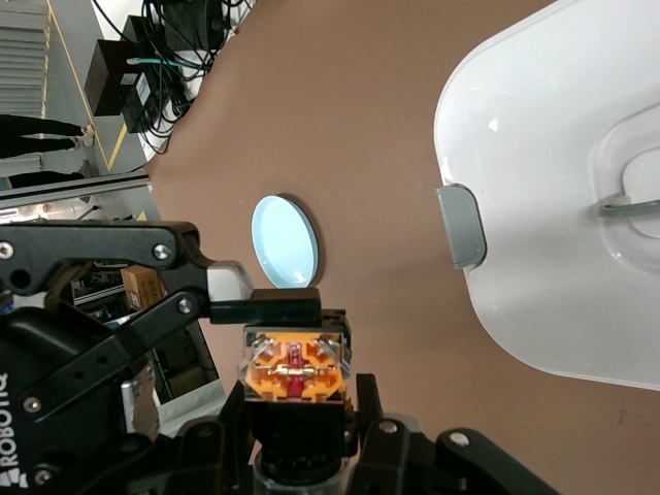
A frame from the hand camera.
I need to know: is point (290, 440) over 10in from the camera? (Y/N)
Answer: N
I need to know: is point (523, 405) over 10in from the camera? (Y/N)
Answer: Y
I need to know: is point (384, 342) over 60in from the camera? (Y/N)
Answer: N
I need to know: is point (69, 260) over 7.9in from the camera? (Y/N)
Answer: N
I need to know: is point (617, 336) over 18in from the camera? (Y/N)
Answer: N
I need to know: is point (604, 69) over 17in from the camera? (Y/N)
Answer: N
So how far away from us is point (489, 143) in this picture?
Answer: 10.8in, roughly.
